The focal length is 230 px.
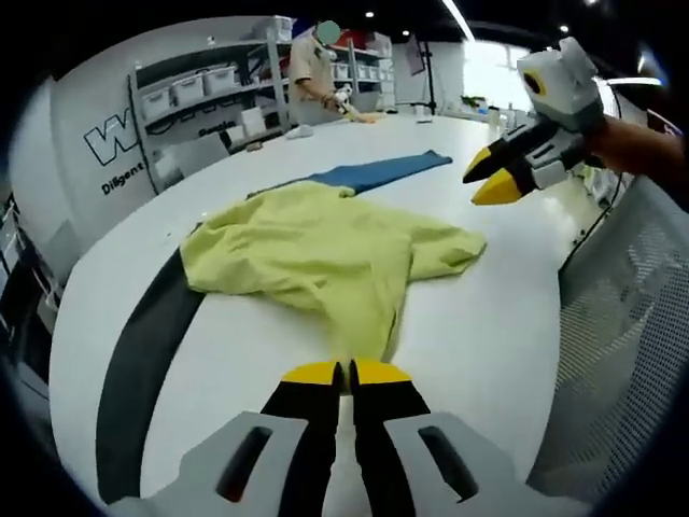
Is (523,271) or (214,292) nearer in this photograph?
(523,271)

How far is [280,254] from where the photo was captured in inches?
7.43

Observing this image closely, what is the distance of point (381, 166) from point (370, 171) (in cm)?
2.2

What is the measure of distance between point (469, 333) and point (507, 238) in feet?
0.299

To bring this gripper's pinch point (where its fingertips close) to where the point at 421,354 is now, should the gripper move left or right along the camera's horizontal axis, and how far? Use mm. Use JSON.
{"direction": "right", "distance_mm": 44}

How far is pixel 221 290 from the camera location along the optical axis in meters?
0.204

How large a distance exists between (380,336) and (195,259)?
22.8 centimetres

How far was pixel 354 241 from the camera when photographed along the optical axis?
187 millimetres

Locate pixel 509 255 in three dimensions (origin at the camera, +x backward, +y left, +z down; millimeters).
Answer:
(-141, -121, -2)

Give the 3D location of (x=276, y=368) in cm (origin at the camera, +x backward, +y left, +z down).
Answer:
(-13.7, 5.0, 7.5)

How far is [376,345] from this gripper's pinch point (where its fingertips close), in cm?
1.8

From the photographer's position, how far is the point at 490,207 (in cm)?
18.5

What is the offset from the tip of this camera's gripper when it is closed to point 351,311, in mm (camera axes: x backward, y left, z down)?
(-16, -4, -17)

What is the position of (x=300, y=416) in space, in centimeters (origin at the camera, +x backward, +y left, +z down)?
(-6.1, 1.6, 5.2)

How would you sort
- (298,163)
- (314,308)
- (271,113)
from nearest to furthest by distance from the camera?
(314,308) < (298,163) < (271,113)

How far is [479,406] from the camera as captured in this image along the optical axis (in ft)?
0.277

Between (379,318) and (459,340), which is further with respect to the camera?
(379,318)

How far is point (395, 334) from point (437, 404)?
0.051m

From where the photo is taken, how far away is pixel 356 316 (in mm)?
138

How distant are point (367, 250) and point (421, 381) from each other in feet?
0.337

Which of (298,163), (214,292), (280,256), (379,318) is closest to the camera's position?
(379,318)

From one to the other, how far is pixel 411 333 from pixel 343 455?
0.270 feet

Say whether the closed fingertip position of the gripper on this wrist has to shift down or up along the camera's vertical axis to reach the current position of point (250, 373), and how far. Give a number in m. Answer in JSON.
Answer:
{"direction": "down", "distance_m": 0.032}

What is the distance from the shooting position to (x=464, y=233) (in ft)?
0.559

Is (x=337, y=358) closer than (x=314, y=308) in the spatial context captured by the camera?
Yes

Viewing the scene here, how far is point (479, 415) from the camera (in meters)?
0.081

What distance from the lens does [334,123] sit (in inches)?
31.54
